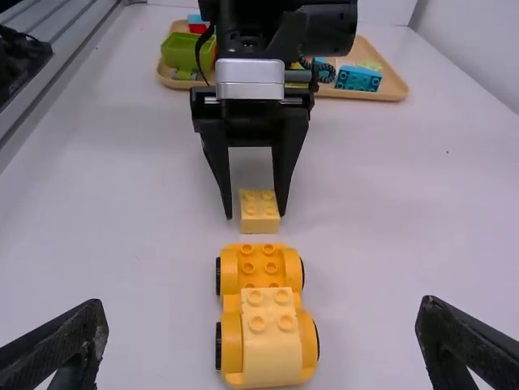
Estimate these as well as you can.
1. Scanning this photo from top to bottom, which do you reach first, the blue block @ [353, 77] or the black wheel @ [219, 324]?
the blue block
2. A gripper starting at the camera moves straight at a fixed speed. Which of the pale yellow block @ [272, 349] or the blue block @ [353, 77] takes less time to reach?
the pale yellow block
3. Where should a highlight box go to cover the blue block @ [353, 77], left or right?
right
4. Claim one: the blue block @ [353, 77] sits left of the black wheel. Claim two: the blue block @ [353, 77] sits right of the black wheel. Which claim is false, the second claim or the first claim?
the first claim
5. Sorting objects by depth in ascending order, with depth measured from the camera, which comes first, the blue block @ [353, 77] or the black wheel?
the black wheel
